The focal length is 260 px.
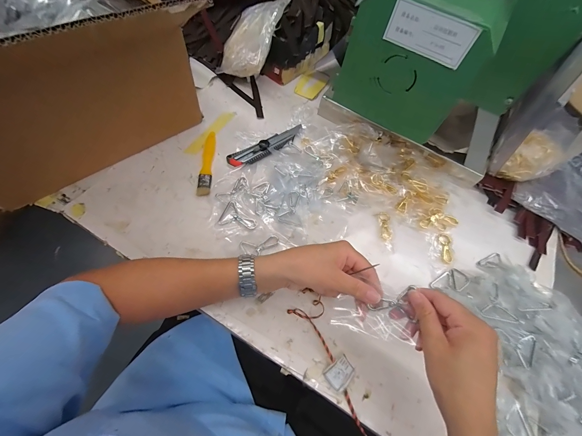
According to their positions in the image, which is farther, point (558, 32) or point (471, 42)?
point (558, 32)

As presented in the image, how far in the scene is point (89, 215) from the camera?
431 mm

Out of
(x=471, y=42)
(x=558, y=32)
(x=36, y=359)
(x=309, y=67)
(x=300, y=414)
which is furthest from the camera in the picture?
(x=309, y=67)

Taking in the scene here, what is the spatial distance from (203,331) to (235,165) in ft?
0.986

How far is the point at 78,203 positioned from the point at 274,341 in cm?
39.0

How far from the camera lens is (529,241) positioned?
50.3 centimetres

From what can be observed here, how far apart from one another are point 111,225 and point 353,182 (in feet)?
1.425

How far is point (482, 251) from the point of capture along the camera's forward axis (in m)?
0.486

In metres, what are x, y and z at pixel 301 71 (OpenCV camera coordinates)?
(0.027, -0.368, 0.651)

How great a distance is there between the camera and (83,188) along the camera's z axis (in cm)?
44.7

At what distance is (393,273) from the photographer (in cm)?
45.8

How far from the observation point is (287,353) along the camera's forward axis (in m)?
0.379

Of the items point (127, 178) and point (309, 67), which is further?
point (309, 67)

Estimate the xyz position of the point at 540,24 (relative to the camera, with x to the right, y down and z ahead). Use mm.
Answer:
(310, -240, 323)

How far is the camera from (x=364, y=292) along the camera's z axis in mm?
340

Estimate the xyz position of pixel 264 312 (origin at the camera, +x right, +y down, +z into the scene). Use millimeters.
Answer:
(-40, 144, 396)

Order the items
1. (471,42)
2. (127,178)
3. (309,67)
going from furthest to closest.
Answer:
(309,67) > (127,178) > (471,42)

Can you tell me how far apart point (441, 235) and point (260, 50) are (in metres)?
0.515

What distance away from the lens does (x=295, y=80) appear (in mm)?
644

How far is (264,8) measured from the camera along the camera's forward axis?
0.573 metres

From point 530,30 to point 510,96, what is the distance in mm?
87

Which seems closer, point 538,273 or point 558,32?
point 558,32

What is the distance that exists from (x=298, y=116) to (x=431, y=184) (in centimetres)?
31.6
